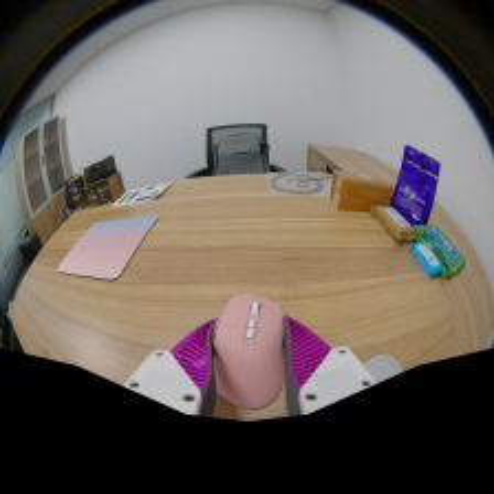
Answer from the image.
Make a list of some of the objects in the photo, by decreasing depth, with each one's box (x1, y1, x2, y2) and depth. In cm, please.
black office chair: [185, 124, 284, 179]; 108.9 cm
orange box: [331, 170, 395, 212]; 36.9 cm
pink and blue mousepad: [57, 216, 159, 280]; 33.6 cm
yellow snack package: [370, 205, 417, 243]; 31.4 cm
round white lid: [364, 355, 404, 382]; 13.7 cm

